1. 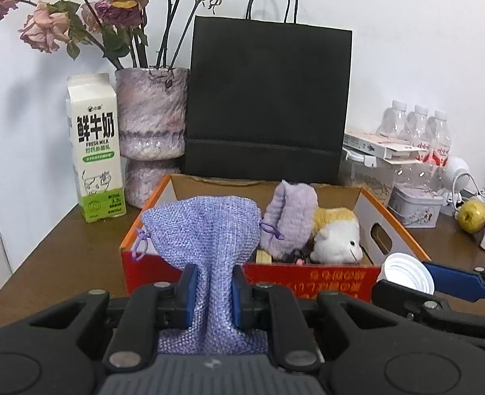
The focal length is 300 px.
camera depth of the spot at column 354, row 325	73 millimeters.
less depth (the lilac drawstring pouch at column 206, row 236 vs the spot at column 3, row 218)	The lilac drawstring pouch at column 206, row 236.
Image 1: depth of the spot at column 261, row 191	481 millimeters.
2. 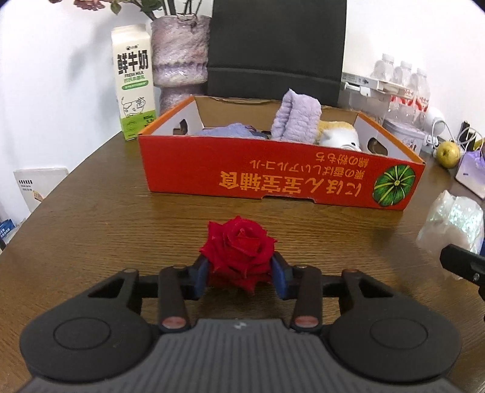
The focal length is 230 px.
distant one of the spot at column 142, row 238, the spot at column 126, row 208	The spot at column 126, row 208.
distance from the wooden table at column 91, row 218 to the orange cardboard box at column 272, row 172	204 millimeters.
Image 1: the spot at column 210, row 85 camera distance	440 millimeters.
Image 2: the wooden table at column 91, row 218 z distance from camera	211 millimeters.
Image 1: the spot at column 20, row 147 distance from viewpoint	553 millimeters.
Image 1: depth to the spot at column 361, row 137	512 millimeters.
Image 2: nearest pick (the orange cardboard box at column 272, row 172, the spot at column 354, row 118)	The orange cardboard box at column 272, row 172.
